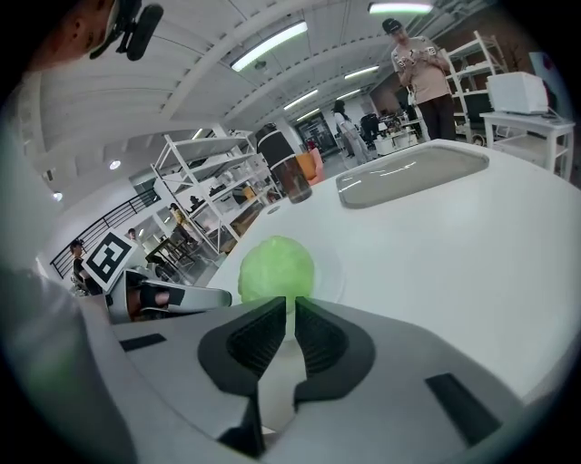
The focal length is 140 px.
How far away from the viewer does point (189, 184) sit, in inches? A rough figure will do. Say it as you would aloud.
Fifty-eight inches.

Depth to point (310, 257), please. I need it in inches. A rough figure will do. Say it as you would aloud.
Six inches.

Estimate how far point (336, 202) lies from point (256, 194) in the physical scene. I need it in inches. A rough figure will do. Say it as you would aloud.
Ninety-five inches.

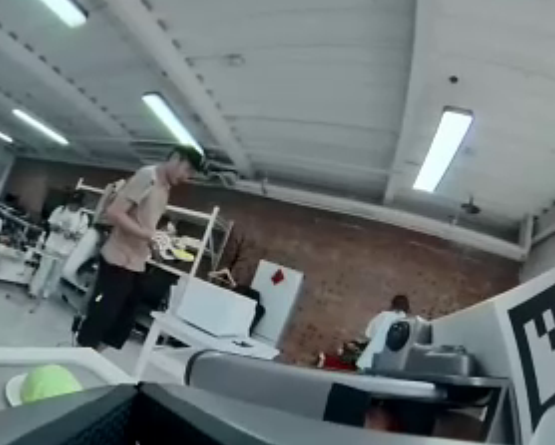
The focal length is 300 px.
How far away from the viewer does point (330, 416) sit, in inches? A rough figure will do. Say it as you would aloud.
Five inches.

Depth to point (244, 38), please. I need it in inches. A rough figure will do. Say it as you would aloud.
Ninety inches.

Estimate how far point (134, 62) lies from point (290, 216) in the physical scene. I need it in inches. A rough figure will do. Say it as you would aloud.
One hundred eleven inches.

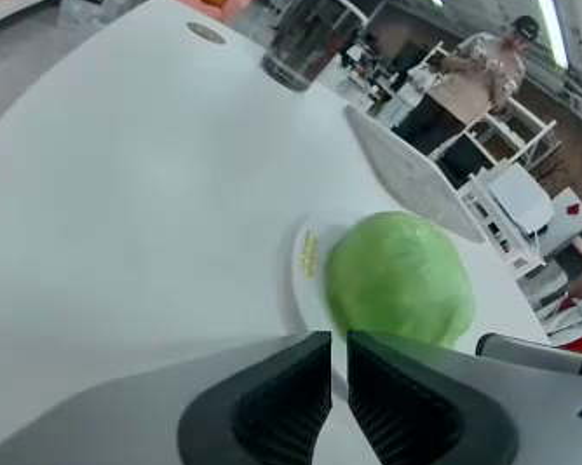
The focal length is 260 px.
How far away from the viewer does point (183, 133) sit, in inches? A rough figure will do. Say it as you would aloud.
Seven inches.

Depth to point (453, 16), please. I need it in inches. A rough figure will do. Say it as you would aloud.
One hundred thirty-nine inches.

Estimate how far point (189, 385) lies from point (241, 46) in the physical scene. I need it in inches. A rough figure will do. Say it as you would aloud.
Sixteen inches.

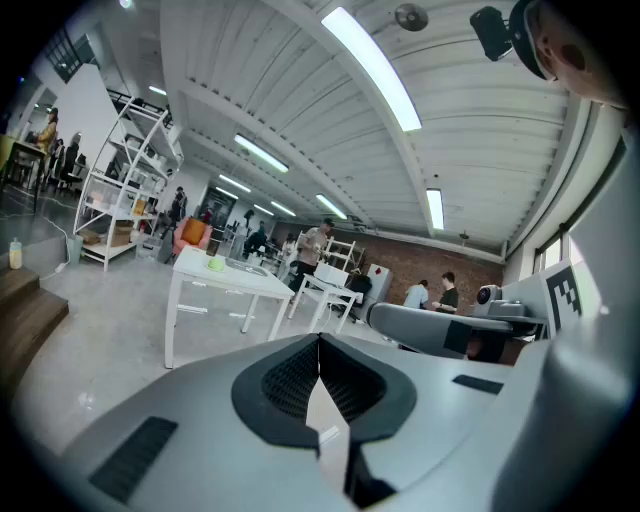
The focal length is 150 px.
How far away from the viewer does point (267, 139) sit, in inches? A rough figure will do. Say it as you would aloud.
Eighty-eight inches.

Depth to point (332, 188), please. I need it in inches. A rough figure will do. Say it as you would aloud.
One hundred thirty-four inches.

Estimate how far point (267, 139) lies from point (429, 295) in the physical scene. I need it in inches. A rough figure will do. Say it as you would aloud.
One hundred ninety-one inches.

